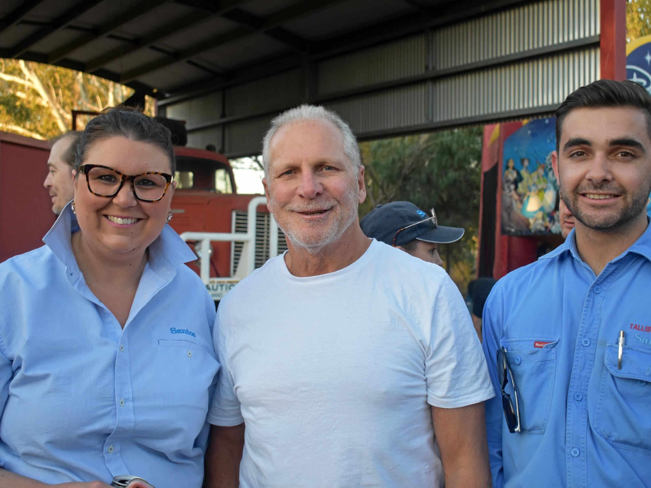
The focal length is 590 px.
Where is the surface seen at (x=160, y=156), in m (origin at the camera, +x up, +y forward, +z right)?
(0.32, 2.10, -0.59)

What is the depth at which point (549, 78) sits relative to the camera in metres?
7.09

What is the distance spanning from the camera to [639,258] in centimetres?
183

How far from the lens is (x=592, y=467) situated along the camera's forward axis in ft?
5.65

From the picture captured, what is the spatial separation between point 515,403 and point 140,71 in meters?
9.46

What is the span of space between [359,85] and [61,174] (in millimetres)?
5964

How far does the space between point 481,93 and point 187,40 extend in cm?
434

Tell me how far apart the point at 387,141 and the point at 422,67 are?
12199 mm

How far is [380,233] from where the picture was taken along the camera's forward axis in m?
3.41

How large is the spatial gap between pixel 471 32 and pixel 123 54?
521 cm

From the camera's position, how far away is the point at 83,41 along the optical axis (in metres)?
8.55

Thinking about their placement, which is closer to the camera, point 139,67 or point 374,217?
point 374,217

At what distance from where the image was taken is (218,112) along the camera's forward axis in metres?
10.8

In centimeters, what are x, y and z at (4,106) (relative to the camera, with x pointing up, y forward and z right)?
(475, 2011, -1106)

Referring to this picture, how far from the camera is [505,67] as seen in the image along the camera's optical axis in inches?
299

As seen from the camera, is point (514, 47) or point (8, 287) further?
point (514, 47)

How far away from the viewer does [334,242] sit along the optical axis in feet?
6.58

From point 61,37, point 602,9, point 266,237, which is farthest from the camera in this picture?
point 61,37

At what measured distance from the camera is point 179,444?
193cm

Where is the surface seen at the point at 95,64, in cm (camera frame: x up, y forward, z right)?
(291, 947, -372)

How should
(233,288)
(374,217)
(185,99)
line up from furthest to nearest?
(185,99), (374,217), (233,288)

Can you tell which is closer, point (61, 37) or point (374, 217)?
point (374, 217)

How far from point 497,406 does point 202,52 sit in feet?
27.0
